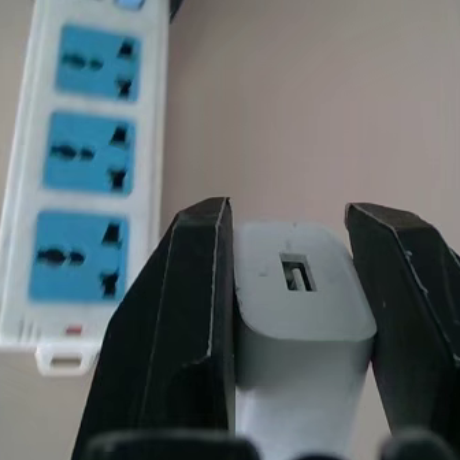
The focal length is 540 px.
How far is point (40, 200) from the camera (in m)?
0.203
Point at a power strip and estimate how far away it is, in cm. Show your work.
Position in the image: (78, 236)
Edge pixels: (12, 151), (160, 174)
Apparent size = √((160 - 12)² + (174 - 151)²) = 150 px
True size ≈ 5.8 cm
Depth = focal length · true size / apparent size = 540 · 5.8 / 150 = 20.9 cm
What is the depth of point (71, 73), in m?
0.227
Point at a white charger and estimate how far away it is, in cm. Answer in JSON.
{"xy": [305, 325], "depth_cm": 7.8}
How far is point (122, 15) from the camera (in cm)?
24.8
